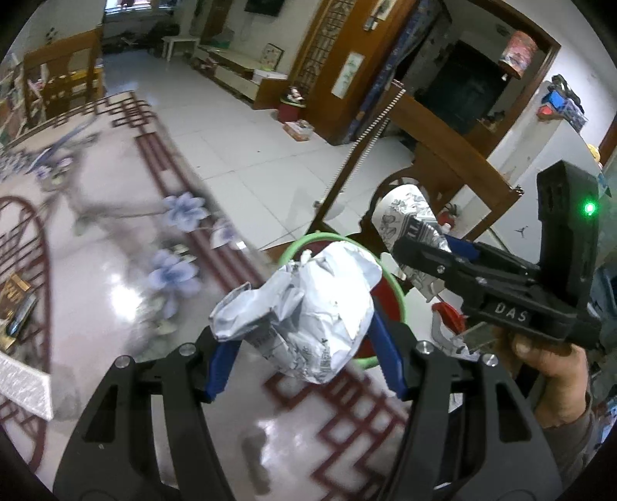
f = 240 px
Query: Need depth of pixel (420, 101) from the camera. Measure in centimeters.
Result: 298.9 centimeters
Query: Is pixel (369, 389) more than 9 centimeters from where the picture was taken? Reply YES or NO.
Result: YES
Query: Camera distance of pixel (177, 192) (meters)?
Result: 0.279 meters
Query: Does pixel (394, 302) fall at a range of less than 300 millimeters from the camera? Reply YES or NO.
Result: NO
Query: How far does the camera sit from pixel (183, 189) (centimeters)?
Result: 28.5 centimeters
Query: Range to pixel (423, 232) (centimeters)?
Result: 15.4 centimeters
